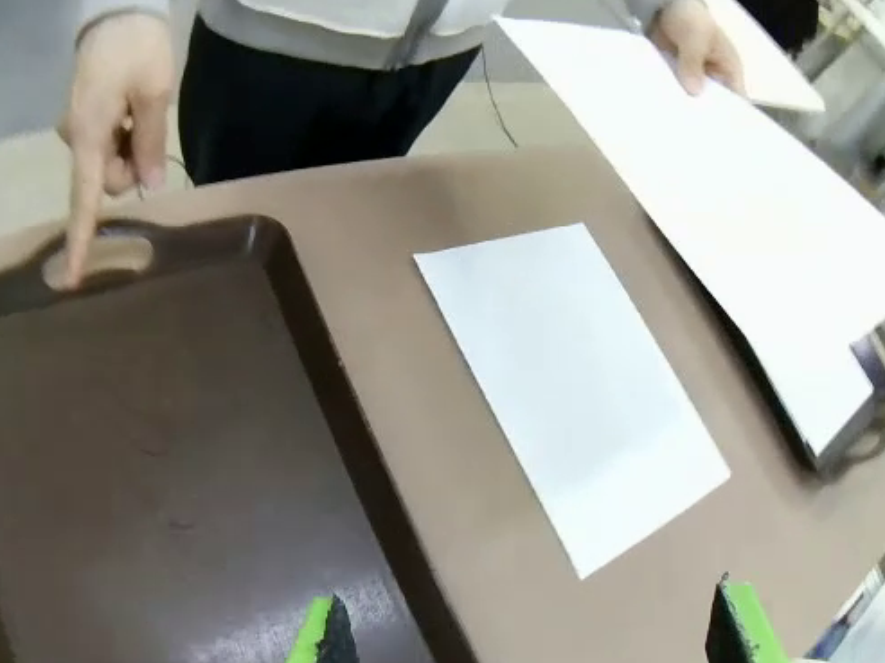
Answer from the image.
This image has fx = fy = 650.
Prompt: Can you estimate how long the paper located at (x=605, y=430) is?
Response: about 295mm

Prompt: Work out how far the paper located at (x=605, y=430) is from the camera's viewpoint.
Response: about 556mm

